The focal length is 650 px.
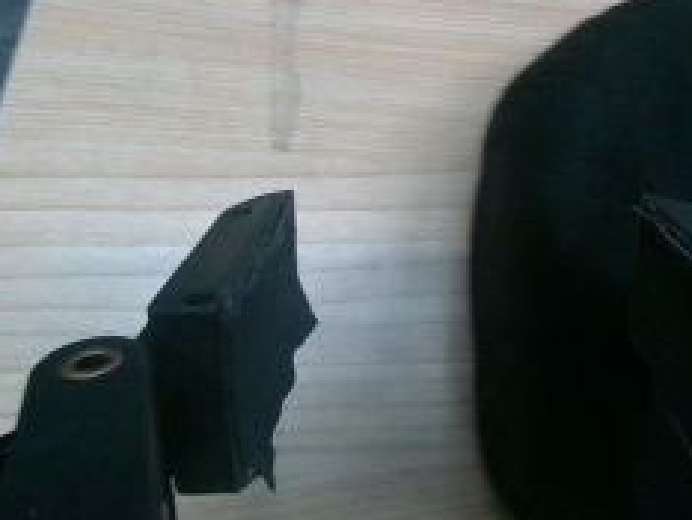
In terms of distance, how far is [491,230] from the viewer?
0.160 m

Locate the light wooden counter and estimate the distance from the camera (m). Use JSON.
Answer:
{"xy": [227, 46], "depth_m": 0.208}

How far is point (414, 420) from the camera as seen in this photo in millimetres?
156

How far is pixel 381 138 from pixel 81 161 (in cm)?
8.5

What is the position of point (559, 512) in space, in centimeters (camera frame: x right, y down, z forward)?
(4.5, 5.3, 13.5)

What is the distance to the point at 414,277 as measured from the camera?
17.4 centimetres

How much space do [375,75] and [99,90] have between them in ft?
0.275

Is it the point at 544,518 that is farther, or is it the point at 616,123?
the point at 616,123

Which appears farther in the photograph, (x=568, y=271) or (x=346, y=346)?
(x=346, y=346)

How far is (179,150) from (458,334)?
0.309ft

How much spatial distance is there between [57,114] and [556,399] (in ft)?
0.513

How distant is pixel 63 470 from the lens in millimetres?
58

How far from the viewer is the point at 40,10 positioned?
21.0 cm

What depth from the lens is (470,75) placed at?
209 millimetres

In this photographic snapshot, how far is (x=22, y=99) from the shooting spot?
193mm

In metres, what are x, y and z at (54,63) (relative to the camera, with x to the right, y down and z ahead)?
(-0.087, -0.060, 0.200)

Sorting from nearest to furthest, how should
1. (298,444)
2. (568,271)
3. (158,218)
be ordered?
(568,271), (298,444), (158,218)

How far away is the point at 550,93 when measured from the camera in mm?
160
